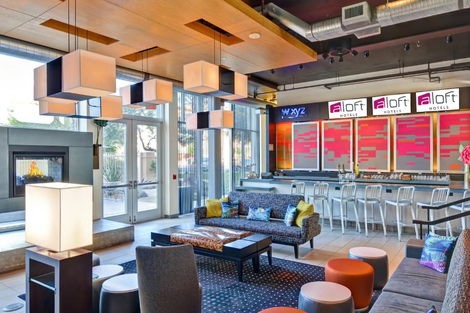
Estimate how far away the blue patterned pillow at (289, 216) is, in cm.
558.4
